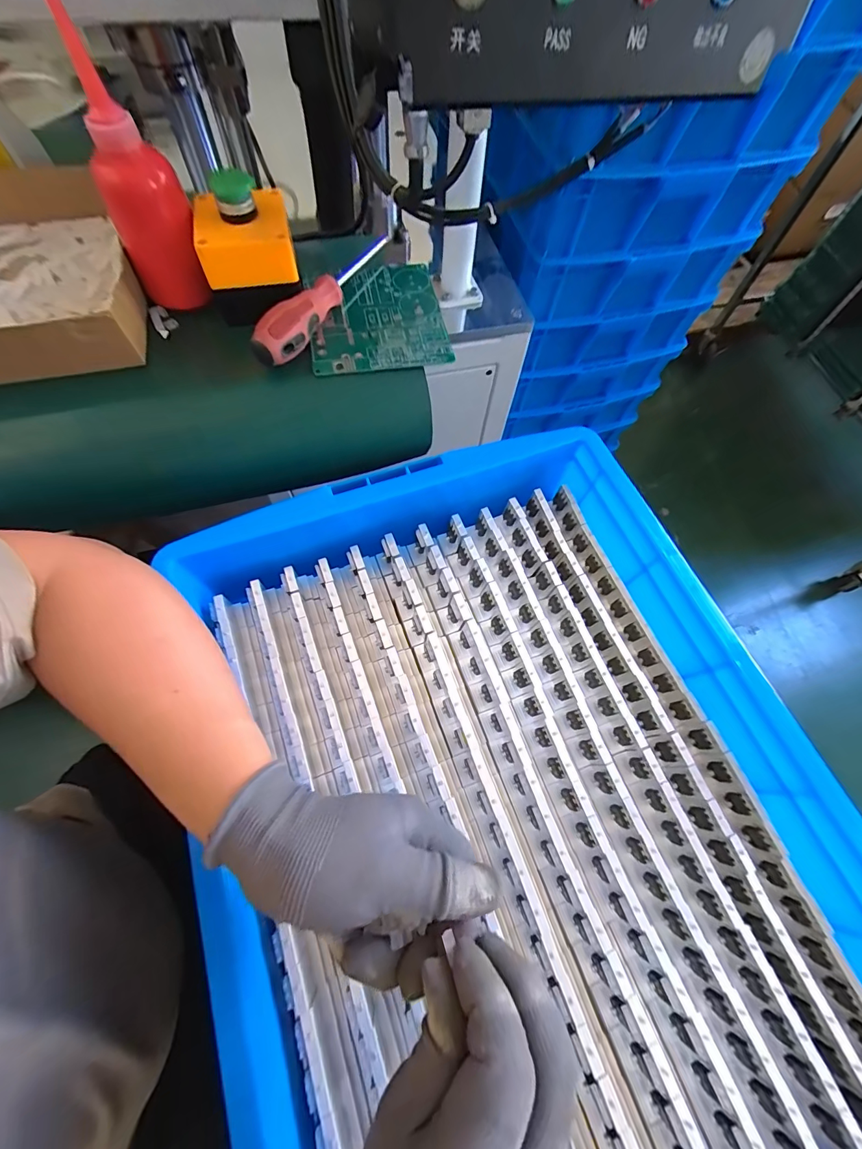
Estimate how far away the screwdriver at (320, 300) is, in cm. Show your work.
Edges: (261, 360), (386, 235)
True size across the line of sight ≈ 15.6 cm
Size in pixels = √((386 − 261)² + (360 − 235)²) = 177 px
Focal length ≈ 420 px
Depth = focal length × true size ÷ size in pixels = 420 × 15.6 ÷ 177 = 37.0 cm
